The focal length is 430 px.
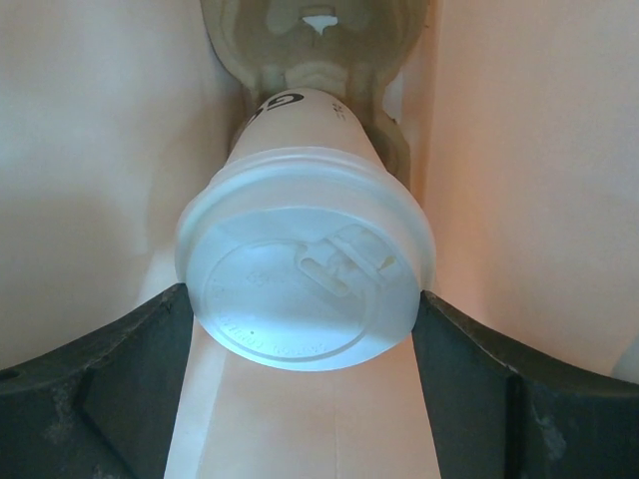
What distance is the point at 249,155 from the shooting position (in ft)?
0.453

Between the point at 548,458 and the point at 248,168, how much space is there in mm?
103

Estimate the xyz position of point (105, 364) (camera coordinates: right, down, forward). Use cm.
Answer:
(-4.2, 2.4, 8.2)

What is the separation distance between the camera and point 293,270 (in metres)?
0.137

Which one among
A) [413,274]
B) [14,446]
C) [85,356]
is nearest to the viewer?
[14,446]

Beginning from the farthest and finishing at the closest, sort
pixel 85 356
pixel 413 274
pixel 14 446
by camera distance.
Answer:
1. pixel 413 274
2. pixel 85 356
3. pixel 14 446

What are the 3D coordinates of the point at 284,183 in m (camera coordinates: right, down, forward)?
(-0.011, -0.017, 0.130)

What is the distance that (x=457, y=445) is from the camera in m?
0.103

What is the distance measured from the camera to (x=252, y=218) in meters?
0.127

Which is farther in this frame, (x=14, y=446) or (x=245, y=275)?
(x=245, y=275)

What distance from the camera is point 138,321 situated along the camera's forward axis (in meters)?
0.107

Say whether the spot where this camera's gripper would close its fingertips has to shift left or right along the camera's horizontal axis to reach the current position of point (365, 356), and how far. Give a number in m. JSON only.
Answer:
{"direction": "right", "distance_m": 0.022}

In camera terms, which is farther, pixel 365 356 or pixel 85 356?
pixel 365 356

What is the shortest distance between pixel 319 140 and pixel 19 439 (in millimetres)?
113

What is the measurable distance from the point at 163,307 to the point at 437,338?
2.99 inches

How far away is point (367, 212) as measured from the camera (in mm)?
130

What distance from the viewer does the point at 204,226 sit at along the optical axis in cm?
13.3

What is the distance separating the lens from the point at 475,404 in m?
0.092

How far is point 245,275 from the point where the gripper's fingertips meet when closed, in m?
0.023

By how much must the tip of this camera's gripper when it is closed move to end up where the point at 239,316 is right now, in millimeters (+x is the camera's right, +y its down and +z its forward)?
(-21, 6, -5)

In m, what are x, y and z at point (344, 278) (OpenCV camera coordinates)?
(0.008, 0.013, 0.137)

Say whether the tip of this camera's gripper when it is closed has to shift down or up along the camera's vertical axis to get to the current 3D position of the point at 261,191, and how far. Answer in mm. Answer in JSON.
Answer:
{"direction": "up", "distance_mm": 34}

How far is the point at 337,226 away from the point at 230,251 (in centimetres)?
3.4

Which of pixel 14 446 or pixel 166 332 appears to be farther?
pixel 166 332

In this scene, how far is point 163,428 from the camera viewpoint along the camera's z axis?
114 millimetres
